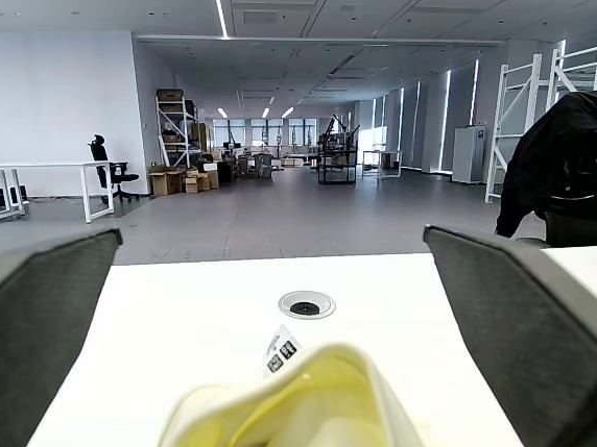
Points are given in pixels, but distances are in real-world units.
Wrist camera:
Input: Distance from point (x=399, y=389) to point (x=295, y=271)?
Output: 269 millimetres
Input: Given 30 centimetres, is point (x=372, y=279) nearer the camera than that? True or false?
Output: false
